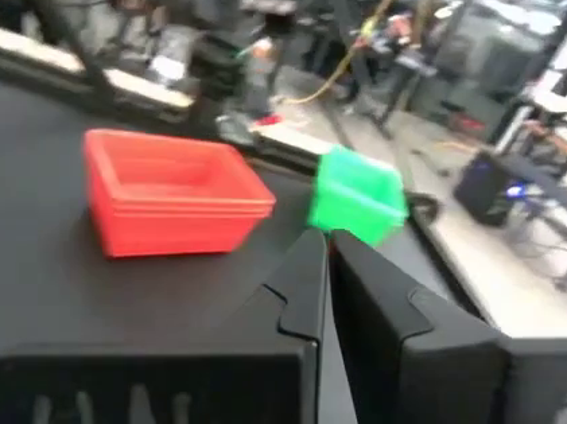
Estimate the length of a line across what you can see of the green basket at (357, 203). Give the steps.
Physical size ≈ 12.6 cm
Edge pixels: (316, 183), (407, 211)
Size in the image = √((407 − 316)² + (211 − 183)²) = 95 px
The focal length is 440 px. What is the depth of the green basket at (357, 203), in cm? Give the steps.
Depth = focal length × physical size ÷ size in the image = 440 × 12.6 ÷ 95 = 58.4 cm
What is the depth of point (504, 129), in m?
4.89
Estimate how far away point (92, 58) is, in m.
0.59
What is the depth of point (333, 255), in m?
0.09
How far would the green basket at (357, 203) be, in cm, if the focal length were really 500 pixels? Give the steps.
Depth = focal length × physical size ÷ size in the image = 500 × 12.6 ÷ 95 = 66.3 cm
